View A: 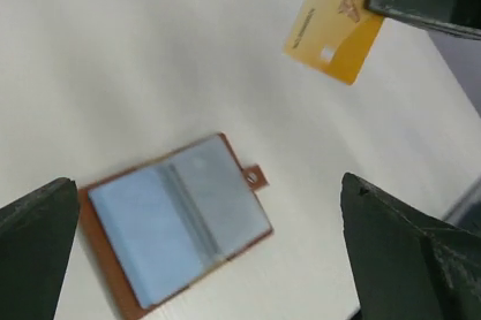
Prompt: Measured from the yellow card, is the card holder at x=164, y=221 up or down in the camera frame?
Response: Down.

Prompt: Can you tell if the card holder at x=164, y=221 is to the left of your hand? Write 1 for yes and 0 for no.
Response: 1

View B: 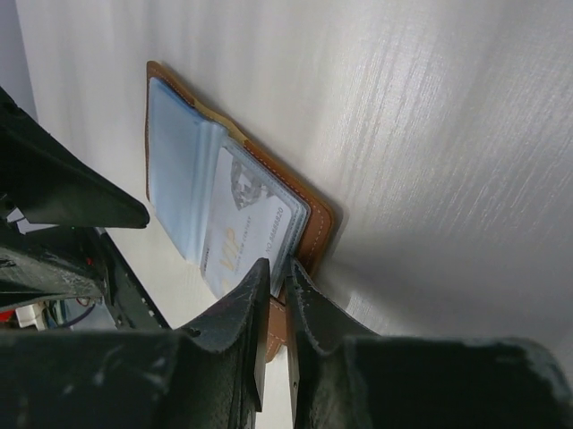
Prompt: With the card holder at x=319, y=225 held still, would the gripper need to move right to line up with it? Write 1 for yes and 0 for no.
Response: 1

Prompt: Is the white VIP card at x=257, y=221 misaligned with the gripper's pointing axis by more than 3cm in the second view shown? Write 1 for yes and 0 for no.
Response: 0

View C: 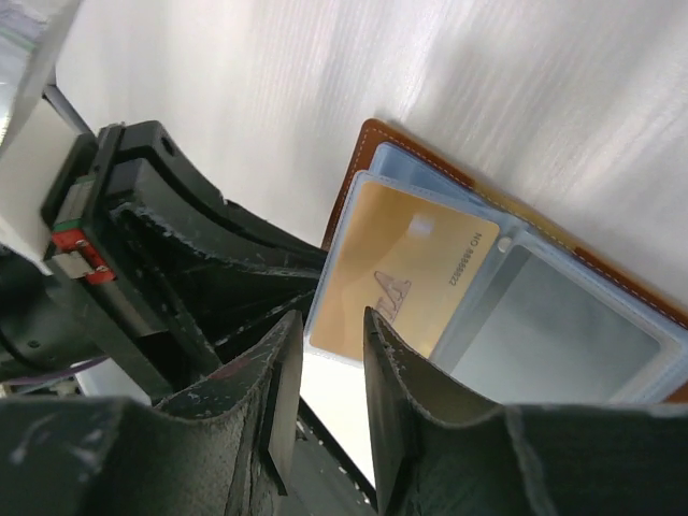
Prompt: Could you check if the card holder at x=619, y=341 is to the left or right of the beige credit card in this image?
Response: Right.

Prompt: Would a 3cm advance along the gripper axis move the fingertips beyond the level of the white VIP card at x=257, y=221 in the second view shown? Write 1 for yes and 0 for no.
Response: 1

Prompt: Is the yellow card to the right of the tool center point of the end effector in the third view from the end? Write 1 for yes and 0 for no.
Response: 1

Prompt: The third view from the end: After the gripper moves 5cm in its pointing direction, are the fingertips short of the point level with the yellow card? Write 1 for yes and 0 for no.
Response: 1

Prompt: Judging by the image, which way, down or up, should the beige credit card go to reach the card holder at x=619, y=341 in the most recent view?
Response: Down.

